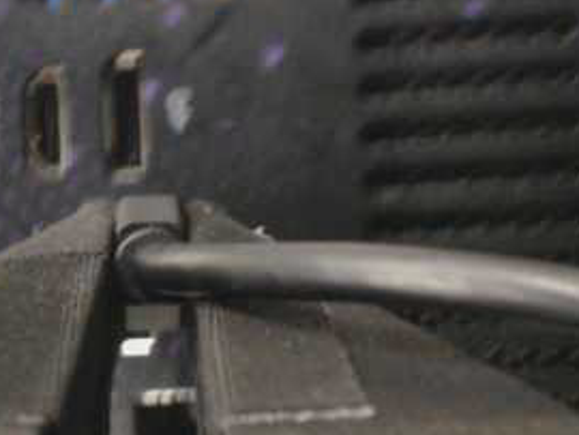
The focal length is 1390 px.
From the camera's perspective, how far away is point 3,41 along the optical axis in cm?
20.4

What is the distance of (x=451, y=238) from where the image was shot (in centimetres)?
19.8

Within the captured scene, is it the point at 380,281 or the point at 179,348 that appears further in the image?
the point at 179,348

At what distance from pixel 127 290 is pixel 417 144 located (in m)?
0.078

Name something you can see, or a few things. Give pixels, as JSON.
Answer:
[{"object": "USB", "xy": [149, 208]}]

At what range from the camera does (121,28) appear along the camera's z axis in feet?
0.664

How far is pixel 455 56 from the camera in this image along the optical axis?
0.199m

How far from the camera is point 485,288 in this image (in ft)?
0.330

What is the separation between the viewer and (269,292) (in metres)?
0.114

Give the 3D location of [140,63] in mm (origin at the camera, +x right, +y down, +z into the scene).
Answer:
(-22, -23, 203)

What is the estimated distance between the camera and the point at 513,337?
197mm

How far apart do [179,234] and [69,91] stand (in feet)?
0.238

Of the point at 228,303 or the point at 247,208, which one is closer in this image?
the point at 228,303

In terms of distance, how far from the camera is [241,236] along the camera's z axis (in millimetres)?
133

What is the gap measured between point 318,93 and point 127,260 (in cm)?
7.7

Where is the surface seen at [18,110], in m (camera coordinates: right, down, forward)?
(-0.040, -0.016, 0.203)
